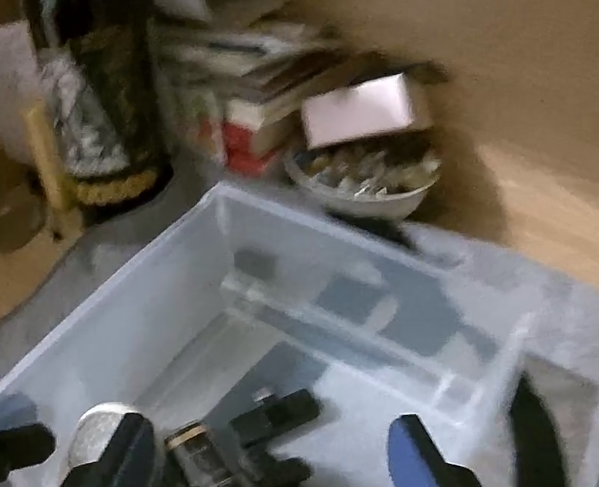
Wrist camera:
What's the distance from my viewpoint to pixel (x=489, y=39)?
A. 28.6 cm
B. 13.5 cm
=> A
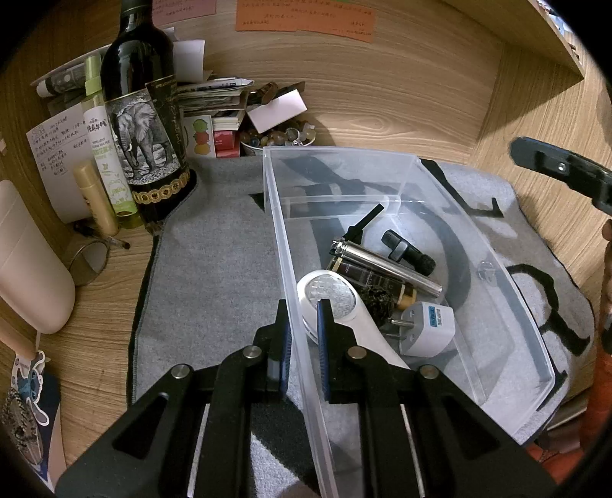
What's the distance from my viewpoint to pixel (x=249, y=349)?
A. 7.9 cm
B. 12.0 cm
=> A
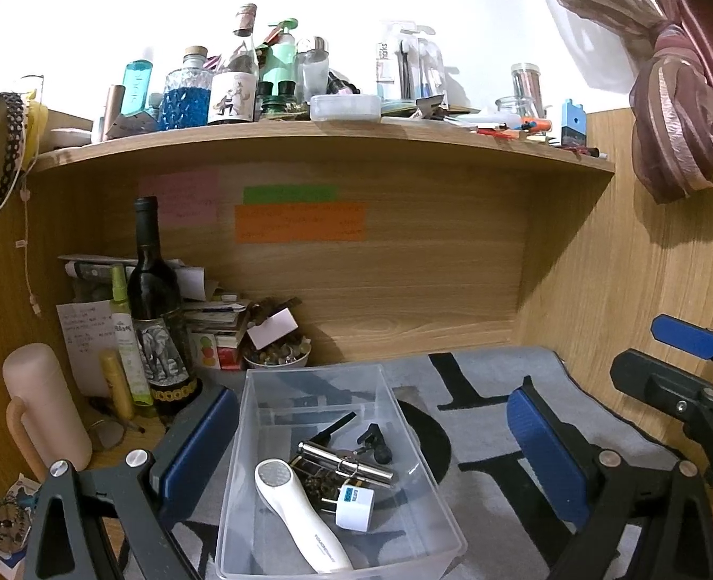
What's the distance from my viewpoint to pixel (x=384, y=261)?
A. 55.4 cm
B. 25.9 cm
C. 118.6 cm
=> A
